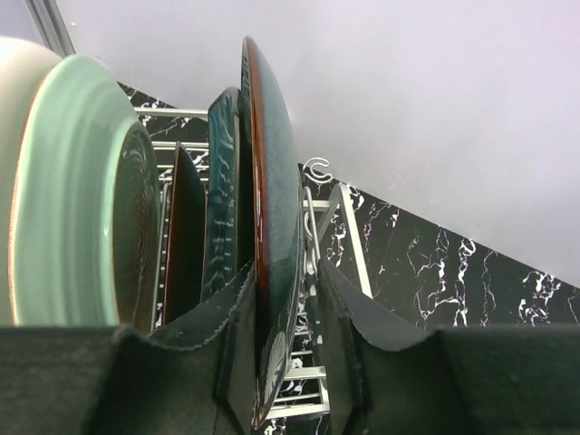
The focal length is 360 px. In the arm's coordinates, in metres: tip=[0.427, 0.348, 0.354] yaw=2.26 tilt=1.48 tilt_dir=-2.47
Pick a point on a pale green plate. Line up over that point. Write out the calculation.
Pale green plate: at (85, 217)
Where the gripper would land: (289, 267)
Offset right in the picture ≈ -0.084 m
Offset up in the picture ≈ 0.014 m
Picture right, in the arm's axes = (cos(yaw), sin(yaw)) = (cos(2.26), sin(2.26)) = (-0.636, 0.772)
Picture up, in the arm's axes = (-sin(yaw), cos(yaw)) = (-0.772, -0.636)
Move = offset right · picture right + offset up · picture up = -0.084 · (-0.636, 0.772) + 0.014 · (-0.772, -0.636) = (0.043, -0.074) m
Target = tip + move = (0.427, 0.348) + (0.043, -0.074) = (0.470, 0.274) m
Distance to move = √(0.043² + (-0.074)²) = 0.086 m
Already lined up (within 0.02 m)? 0.086 ≥ 0.02, so no
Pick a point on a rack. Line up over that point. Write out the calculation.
Rack: at (304, 407)
Where the gripper would land: (289, 267)
Offset right in the picture ≈ 0.050 m
Offset up in the picture ≈ -0.021 m
Picture right, in the arm's axes = (cos(yaw), sin(yaw)) = (cos(2.26), sin(2.26)) = (-0.636, 0.772)
Picture up, in the arm's axes = (-sin(yaw), cos(yaw)) = (-0.772, -0.636)
Move = offset right · picture right + offset up · picture up = 0.050 · (-0.636, 0.772) + (-0.021) · (-0.772, -0.636) = (-0.016, 0.052) m
Target = tip + move = (0.427, 0.348) + (-0.016, 0.052) = (0.411, 0.400) m
Distance to move = √((-0.016)² + 0.052²) = 0.054 m
Already lined up (within 0.02 m)? 0.054 ≥ 0.02, so no
